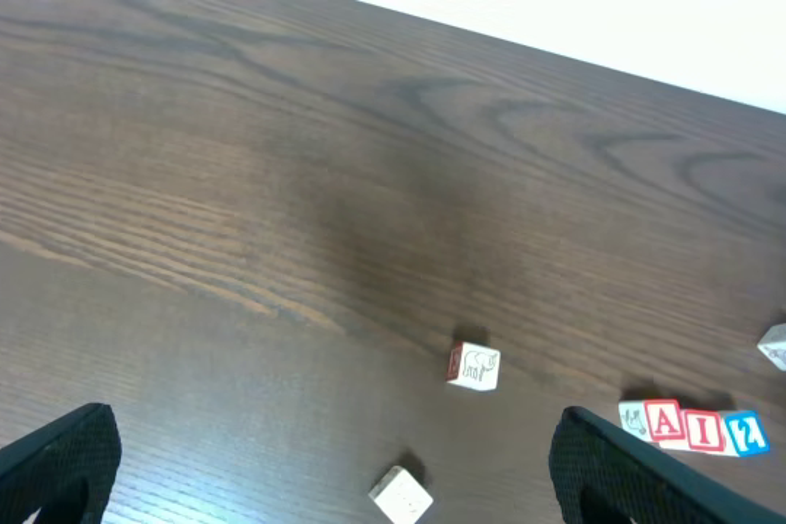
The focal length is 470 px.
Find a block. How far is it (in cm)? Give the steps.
Location: (475, 358)
Opposite edges: (449, 361), (498, 371)
Size in pixels = √((498 − 449)² + (371 − 361)²) = 50 px
True size ≈ 3.7 cm
Distance = focal length × true size / size in pixels = 470 × 3.7 / 50 = 34.8 cm
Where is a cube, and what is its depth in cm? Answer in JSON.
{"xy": [633, 415], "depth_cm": 37.3}
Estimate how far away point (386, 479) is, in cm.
33.9
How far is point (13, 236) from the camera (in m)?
0.389
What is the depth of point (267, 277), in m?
0.399
